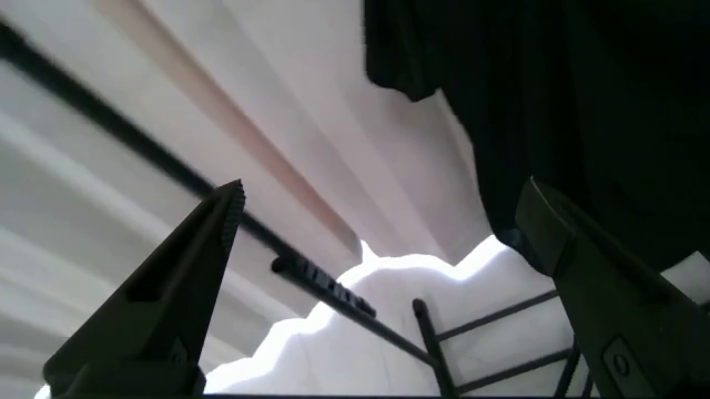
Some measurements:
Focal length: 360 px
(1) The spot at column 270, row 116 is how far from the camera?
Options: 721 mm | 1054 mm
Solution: 721 mm
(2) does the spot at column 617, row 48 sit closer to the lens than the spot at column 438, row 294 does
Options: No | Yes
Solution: Yes
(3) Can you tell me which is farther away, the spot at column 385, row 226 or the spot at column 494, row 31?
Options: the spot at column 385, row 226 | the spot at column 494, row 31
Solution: the spot at column 385, row 226
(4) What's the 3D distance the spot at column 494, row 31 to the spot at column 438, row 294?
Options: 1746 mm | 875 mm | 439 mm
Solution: 875 mm
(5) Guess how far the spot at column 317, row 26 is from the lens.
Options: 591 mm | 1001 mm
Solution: 591 mm
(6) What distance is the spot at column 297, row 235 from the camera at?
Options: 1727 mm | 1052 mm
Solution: 1052 mm
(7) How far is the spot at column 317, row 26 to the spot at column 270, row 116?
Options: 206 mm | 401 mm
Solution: 206 mm
